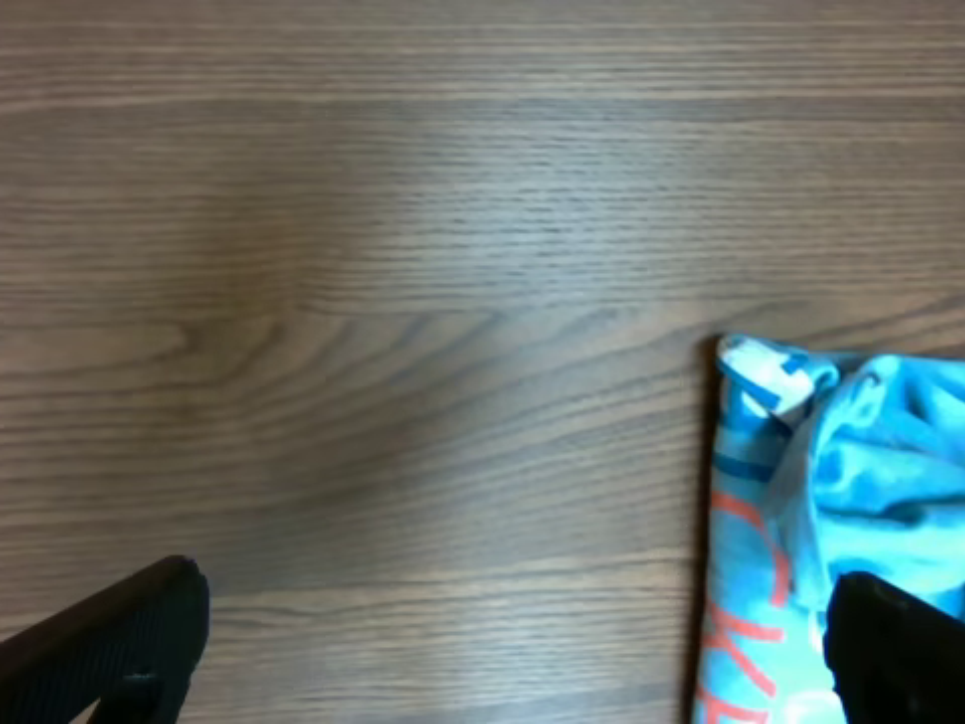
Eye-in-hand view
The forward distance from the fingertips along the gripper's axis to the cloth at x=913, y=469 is 15.6 cm.
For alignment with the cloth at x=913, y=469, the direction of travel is right.
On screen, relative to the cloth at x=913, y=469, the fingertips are lower.
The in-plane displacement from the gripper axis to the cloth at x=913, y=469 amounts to 16.6 cm right and 8.8 cm down.
